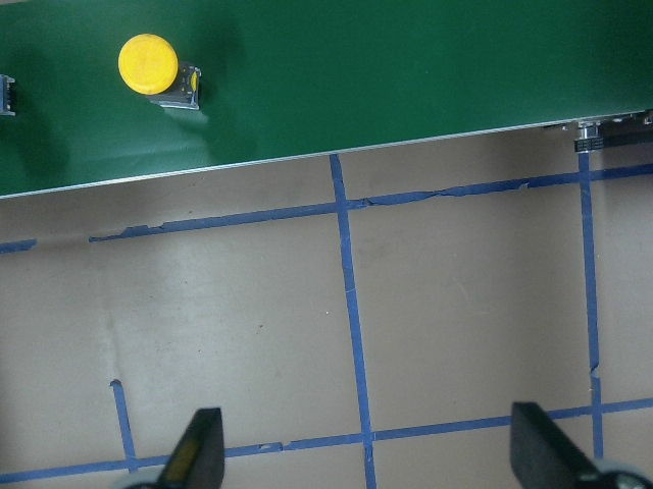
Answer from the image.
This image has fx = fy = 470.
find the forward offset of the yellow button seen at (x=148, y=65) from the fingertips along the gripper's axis Still 18.2 cm.
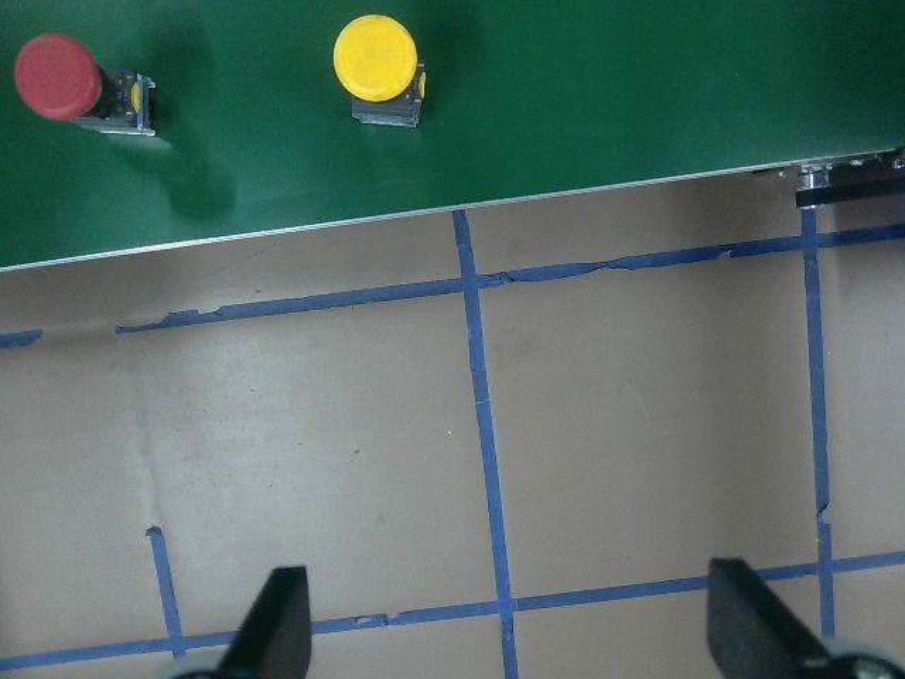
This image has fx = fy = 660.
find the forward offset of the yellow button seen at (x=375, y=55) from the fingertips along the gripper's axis Still 17.8 cm.
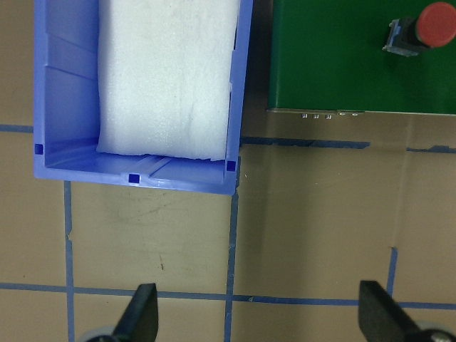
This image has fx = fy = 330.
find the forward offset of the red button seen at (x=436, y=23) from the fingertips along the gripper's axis Still 15.9 cm.
